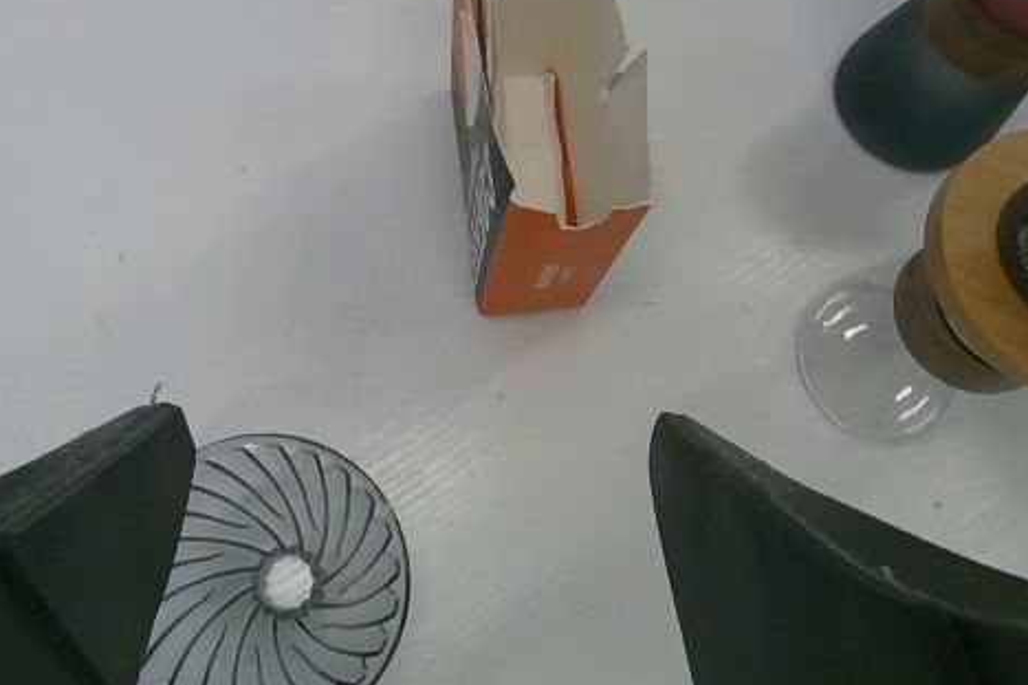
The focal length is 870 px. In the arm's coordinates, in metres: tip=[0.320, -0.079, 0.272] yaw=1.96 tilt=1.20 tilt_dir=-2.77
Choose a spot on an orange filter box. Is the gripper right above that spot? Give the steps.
Orange filter box: pixel (547, 75)
Spot straight below the gripper: (412, 535)
Offset right in the image ~ 0.064 m
Offset up in the image ~ 0.236 m
Image right, in the arm's axes = (cos(yaw), sin(yaw)) = (cos(1.96), sin(1.96)) = (-0.379, 0.925)
Image up, in the arm's axes = (-sin(yaw), cos(yaw)) = (-0.925, -0.379)
Move = offset right * image right + offset up * image up = 0.064 * (-0.379, 0.925) + 0.236 * (-0.925, -0.379) = (-0.243, -0.030) m
Target = tip + move = (0.320, -0.079) + (-0.243, -0.030) = (0.077, -0.109) m
Length of the move = sqrt((-0.243)**2 + (-0.030)**2) = 0.245 m
Lined up (within 0.02 m)? 0.245 >= 0.02, so no
